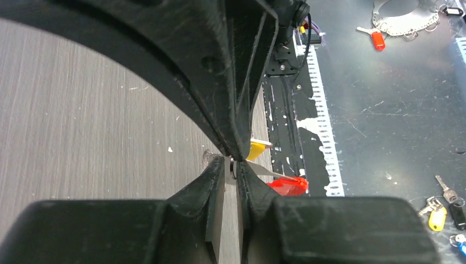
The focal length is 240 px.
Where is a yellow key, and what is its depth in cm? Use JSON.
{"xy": [437, 218], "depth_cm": 42.6}
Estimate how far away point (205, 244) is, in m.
0.071
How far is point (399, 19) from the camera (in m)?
0.556
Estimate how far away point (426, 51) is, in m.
0.536
